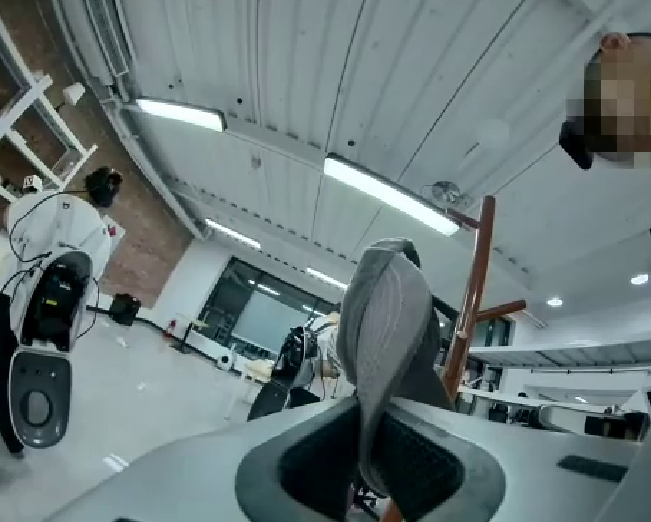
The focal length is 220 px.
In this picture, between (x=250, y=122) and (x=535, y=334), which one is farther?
(x=535, y=334)

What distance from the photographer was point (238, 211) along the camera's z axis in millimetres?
3793

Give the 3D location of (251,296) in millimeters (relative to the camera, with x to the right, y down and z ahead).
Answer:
(-1669, 758, 4790)

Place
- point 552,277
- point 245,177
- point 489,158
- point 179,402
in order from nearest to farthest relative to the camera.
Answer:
point 489,158, point 552,277, point 179,402, point 245,177

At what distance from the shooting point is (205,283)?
4.680 m

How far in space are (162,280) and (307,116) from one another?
15.589 ft

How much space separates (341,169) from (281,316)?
3806mm

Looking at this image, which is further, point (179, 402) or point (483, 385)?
point (179, 402)

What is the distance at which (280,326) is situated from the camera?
15.194 ft

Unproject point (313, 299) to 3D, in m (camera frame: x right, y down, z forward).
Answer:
(-0.288, 0.857, 4.892)

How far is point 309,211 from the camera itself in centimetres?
297.6

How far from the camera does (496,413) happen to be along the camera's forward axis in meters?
2.411

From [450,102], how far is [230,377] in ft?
17.077

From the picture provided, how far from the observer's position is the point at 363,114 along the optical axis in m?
1.509

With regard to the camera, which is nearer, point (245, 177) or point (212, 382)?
point (245, 177)

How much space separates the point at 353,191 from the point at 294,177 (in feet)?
2.364

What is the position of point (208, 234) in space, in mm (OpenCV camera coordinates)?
(-2727, -663, 4925)

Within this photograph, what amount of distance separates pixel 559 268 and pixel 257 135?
11.019 ft

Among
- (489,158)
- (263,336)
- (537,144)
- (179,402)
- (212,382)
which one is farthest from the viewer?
(263,336)

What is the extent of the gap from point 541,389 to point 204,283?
1005.5 centimetres

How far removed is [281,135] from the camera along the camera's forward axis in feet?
6.567

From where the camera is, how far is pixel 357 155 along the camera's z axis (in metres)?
1.864

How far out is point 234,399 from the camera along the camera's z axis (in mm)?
2402
